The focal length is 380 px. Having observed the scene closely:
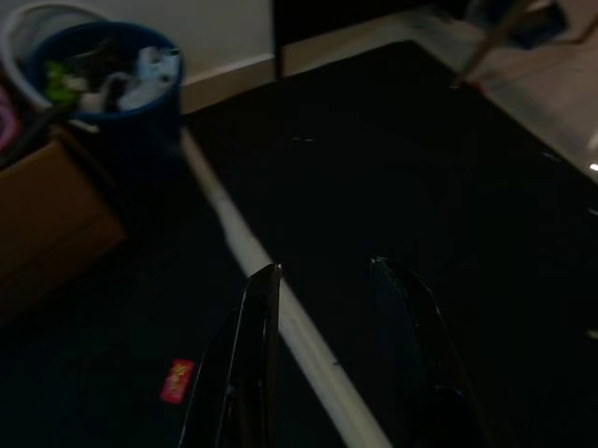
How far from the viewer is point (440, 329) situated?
0.245 feet

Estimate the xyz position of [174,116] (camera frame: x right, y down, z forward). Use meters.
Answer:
(-0.291, -0.234, 0.872)

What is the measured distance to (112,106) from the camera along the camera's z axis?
787mm

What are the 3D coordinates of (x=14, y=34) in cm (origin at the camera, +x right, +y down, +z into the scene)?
(-54.7, -35.1, 73.1)

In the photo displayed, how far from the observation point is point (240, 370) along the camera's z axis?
0.07 metres

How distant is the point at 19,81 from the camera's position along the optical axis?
0.69 meters

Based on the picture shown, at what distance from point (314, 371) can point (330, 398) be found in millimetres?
58

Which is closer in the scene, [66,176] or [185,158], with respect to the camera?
[66,176]

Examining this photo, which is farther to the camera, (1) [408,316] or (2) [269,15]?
(2) [269,15]

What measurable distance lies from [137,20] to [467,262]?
3.191 ft

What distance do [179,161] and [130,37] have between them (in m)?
0.31

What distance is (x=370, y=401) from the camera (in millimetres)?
748

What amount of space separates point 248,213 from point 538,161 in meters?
0.84

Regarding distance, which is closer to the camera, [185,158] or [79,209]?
[79,209]

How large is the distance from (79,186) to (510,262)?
955mm

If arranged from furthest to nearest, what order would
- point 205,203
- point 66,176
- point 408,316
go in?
1. point 205,203
2. point 66,176
3. point 408,316

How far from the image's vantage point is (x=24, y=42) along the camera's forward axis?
77.7cm

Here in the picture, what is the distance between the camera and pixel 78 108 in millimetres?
762

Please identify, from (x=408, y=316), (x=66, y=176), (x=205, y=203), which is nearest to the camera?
(x=408, y=316)

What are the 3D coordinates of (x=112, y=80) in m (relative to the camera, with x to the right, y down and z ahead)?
(-0.396, -0.289, 0.799)

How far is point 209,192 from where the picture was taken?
1.01 meters

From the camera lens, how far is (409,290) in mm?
85

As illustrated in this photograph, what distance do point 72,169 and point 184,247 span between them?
0.31 m
